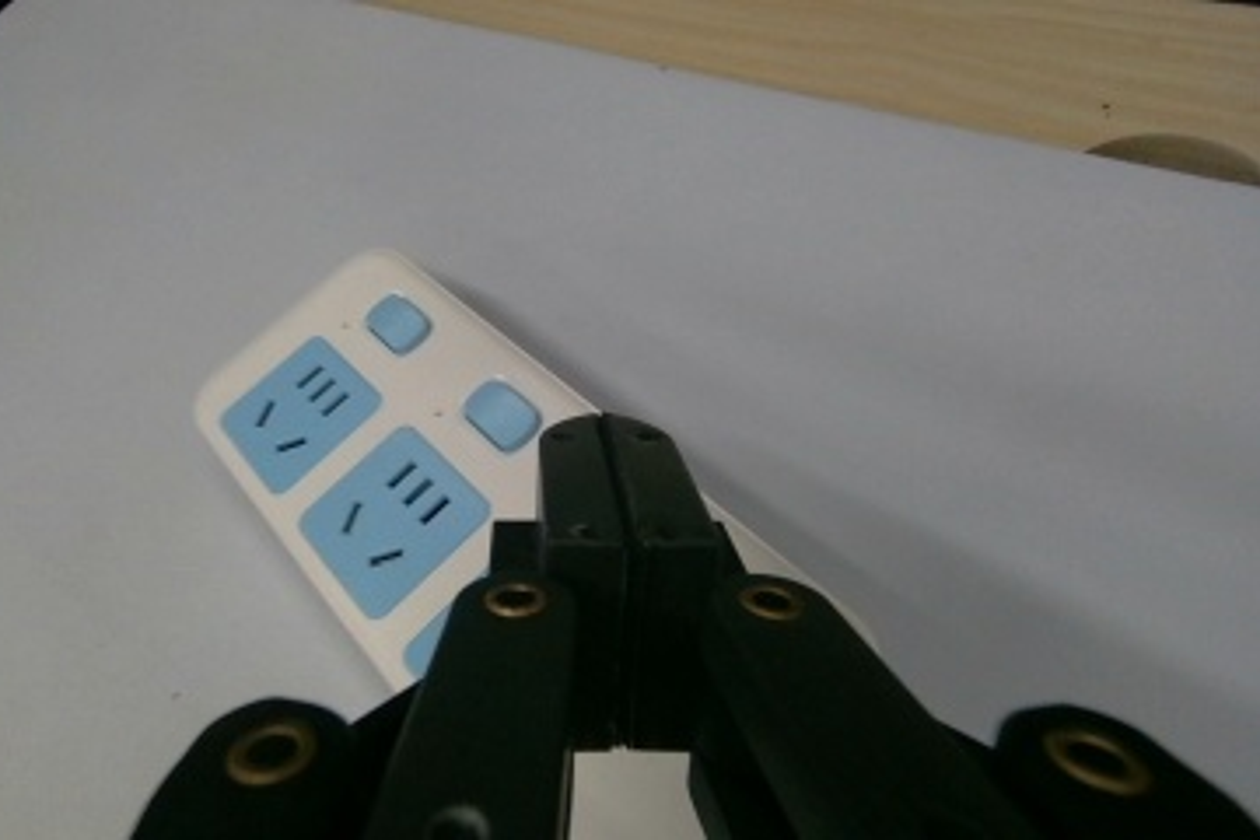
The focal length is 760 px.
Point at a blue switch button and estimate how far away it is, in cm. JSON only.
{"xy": [502, 411], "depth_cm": 17.0}
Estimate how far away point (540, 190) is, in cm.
24.5
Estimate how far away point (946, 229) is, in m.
0.199
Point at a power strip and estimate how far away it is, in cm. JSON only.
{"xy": [376, 414], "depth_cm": 18.0}
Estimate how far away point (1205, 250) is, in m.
0.178
